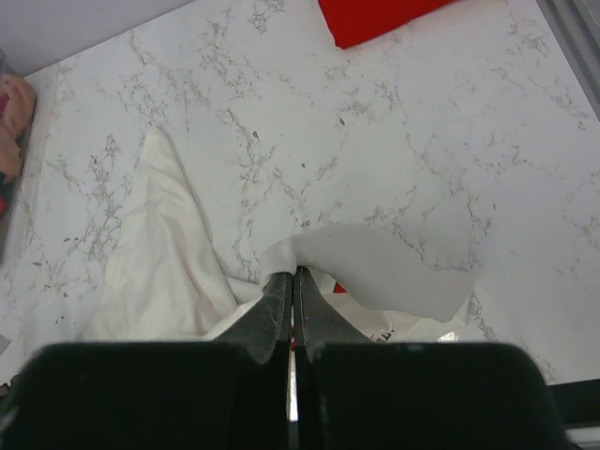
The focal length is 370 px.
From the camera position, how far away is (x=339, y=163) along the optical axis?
48.7 cm

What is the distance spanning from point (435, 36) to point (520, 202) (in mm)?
257

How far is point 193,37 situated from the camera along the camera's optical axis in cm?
63.7

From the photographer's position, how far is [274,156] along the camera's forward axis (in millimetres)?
520

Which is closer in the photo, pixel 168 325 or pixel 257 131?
pixel 168 325

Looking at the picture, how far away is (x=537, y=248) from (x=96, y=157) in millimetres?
666

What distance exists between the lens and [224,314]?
1.554 ft

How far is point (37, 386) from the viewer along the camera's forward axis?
3.2 centimetres

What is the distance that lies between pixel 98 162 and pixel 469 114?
0.579 meters

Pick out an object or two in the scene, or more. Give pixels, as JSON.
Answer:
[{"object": "cream shirt", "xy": [375, 272]}]

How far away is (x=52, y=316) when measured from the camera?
0.561m

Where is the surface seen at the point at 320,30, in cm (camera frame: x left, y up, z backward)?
(-3.4, 30.0, -55.8)

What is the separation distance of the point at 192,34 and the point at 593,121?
60.8cm

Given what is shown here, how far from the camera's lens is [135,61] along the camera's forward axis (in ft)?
2.179

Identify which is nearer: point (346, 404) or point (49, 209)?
point (346, 404)

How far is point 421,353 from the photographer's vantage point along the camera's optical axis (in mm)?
33

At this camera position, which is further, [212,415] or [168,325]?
[168,325]

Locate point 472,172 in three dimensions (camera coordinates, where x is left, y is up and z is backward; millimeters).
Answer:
(-206, 64, -433)
